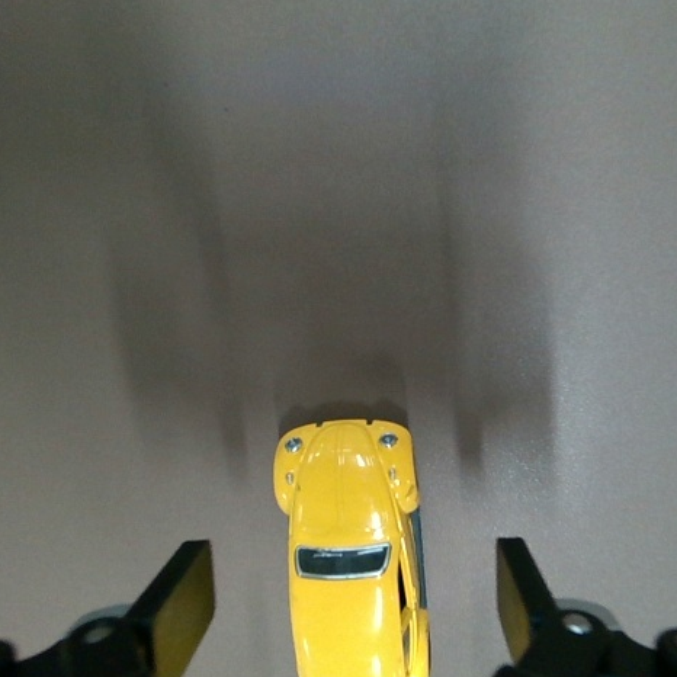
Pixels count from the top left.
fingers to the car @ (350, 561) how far 0.3cm
